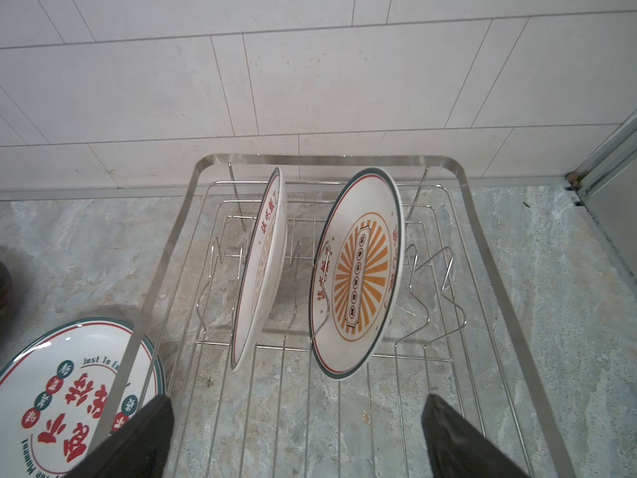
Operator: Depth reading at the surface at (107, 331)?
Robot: 28.5 cm.
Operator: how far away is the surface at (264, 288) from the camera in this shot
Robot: 18.1 cm, roughly.
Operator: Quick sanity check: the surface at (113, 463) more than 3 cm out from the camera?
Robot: yes
